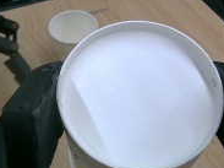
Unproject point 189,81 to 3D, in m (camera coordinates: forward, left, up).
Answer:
(0.091, -0.026, 0.001)

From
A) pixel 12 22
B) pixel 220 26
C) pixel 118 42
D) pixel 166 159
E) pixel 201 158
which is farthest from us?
pixel 220 26

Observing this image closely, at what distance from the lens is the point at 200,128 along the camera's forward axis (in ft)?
0.272

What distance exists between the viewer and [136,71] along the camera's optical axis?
0.094 m

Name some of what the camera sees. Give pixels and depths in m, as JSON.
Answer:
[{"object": "small cup", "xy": [74, 27], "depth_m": 0.428}, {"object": "top cup", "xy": [140, 96], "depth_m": 0.090}]

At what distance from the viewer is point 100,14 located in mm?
529

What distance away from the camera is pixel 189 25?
1.700ft

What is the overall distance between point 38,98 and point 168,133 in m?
0.040

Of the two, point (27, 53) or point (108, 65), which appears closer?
point (108, 65)

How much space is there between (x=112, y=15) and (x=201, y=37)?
179 millimetres

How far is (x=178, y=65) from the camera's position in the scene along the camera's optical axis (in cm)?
9.4

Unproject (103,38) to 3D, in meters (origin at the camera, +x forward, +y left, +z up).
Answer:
(0.100, 0.003, 0.017)

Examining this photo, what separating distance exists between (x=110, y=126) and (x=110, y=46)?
31 mm

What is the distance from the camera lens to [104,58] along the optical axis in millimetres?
96

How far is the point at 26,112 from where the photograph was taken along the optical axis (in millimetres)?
68

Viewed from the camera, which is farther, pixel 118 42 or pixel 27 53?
pixel 27 53

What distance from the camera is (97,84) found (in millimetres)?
91
